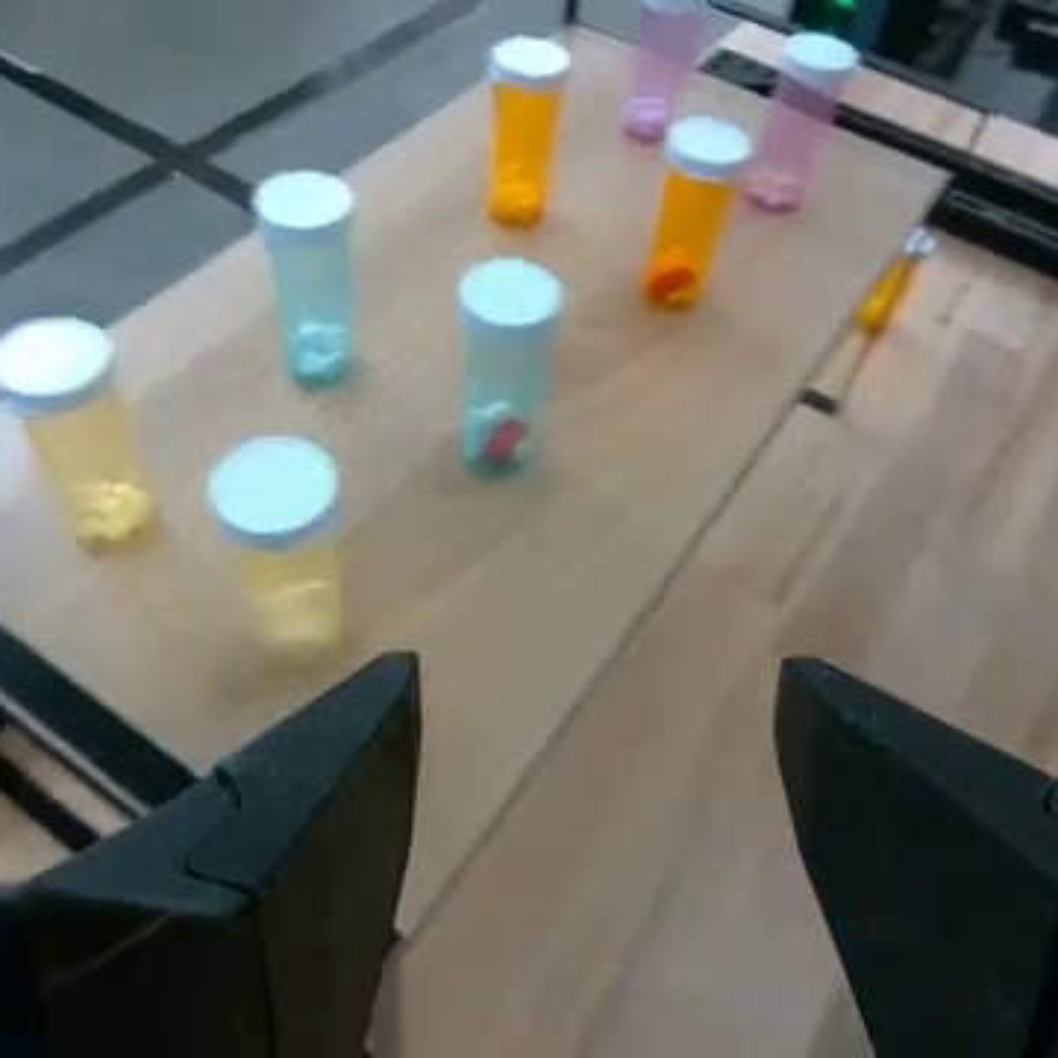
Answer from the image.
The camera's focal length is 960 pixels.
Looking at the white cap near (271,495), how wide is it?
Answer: About 2.7cm
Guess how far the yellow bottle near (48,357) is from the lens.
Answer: About 21.5cm
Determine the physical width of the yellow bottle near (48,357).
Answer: About 2.4cm
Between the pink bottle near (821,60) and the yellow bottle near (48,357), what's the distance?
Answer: About 28.4cm
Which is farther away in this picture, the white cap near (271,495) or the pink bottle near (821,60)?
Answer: The pink bottle
